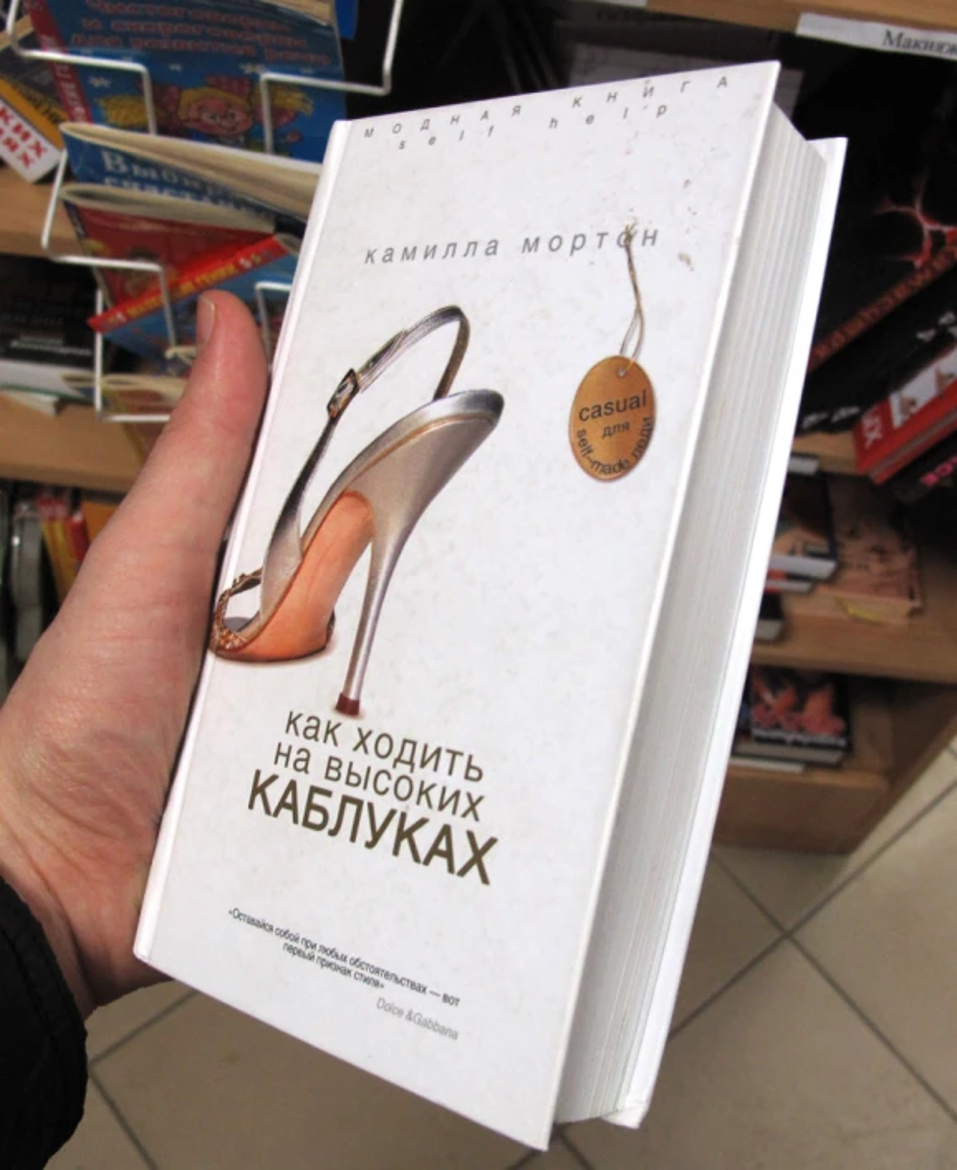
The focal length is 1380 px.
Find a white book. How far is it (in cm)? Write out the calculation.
Pixel: (517, 586)
Endpoints: (384, 1074), (625, 81)
Apparent size = √((625 − 384)² + (1074 − 81)²) = 1022 px
Actual size ≈ 19.5 cm
Depth = focal length × actual size ÷ apparent size = 1380 × 19.5 ÷ 1022 = 26.3 cm
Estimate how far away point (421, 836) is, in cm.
25.9
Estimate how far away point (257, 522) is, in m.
0.294
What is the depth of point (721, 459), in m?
0.256
